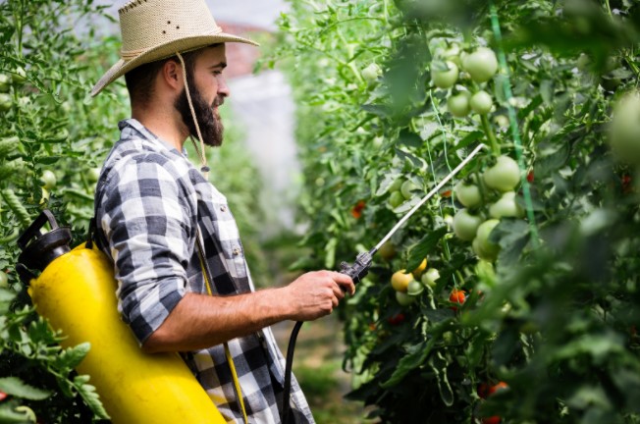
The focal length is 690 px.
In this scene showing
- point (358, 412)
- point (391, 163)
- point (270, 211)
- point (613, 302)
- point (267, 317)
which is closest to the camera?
point (613, 302)

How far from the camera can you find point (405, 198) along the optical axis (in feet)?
5.63

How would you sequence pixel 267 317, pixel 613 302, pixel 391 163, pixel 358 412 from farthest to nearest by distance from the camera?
pixel 358 412 → pixel 391 163 → pixel 267 317 → pixel 613 302

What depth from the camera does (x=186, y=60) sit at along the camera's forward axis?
1.65 meters

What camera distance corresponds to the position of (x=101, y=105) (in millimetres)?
2609

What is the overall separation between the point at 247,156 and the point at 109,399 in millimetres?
6974

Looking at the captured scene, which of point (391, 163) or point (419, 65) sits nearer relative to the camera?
point (419, 65)

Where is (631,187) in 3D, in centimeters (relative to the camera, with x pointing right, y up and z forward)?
(47, 4, 104)

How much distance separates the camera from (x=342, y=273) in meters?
1.48

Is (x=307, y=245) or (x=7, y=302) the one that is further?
(x=307, y=245)

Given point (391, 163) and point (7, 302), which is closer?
point (7, 302)

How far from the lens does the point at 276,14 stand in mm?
6617

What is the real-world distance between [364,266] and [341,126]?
2.92ft

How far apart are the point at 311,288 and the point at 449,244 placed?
44 centimetres

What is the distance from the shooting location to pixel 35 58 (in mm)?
1743

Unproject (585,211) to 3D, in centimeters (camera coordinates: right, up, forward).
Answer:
(39, 0, 101)

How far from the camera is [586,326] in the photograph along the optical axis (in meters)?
0.82

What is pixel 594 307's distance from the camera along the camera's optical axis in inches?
40.4

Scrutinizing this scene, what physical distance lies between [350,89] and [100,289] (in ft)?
3.60

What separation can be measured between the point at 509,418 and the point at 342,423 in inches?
120

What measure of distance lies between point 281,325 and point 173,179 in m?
5.41

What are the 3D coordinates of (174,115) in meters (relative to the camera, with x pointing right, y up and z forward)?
(-0.35, 0.23, 1.64)

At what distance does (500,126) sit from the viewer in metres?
1.69
